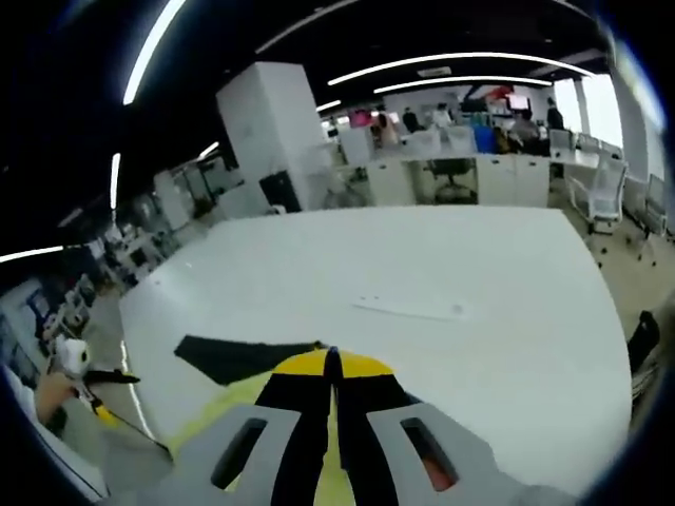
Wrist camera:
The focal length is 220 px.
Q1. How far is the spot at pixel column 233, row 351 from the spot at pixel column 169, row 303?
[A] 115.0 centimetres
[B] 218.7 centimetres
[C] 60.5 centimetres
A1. [C] 60.5 centimetres

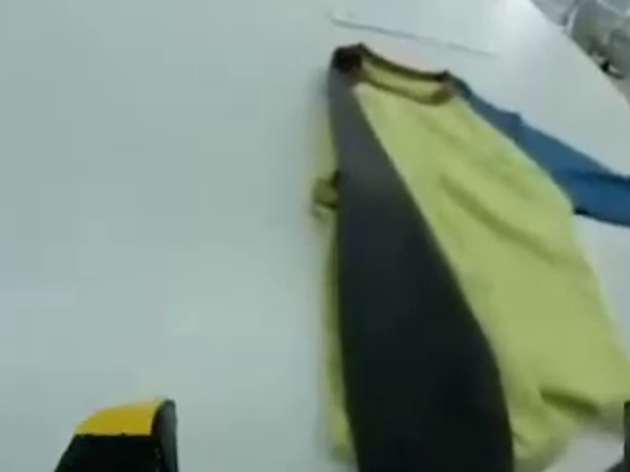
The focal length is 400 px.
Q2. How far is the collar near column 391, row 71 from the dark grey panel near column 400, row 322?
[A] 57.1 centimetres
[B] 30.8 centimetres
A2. [B] 30.8 centimetres

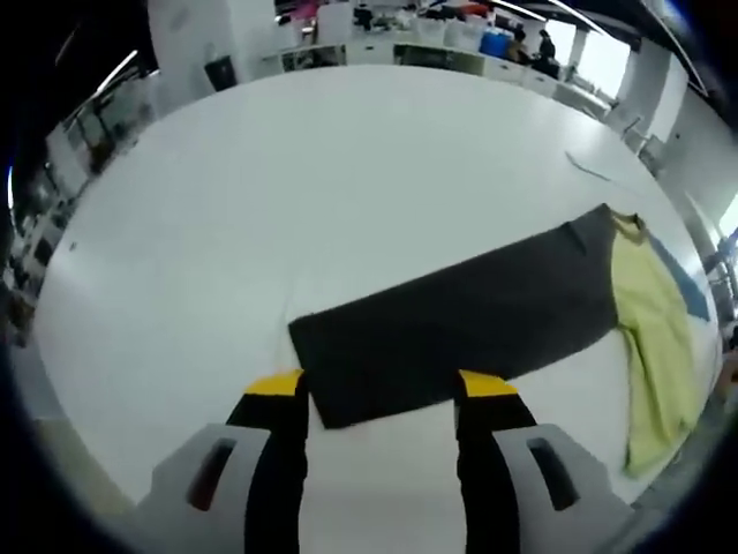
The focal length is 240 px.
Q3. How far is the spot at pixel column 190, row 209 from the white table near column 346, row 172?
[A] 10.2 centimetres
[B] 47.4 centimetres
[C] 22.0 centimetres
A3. [C] 22.0 centimetres

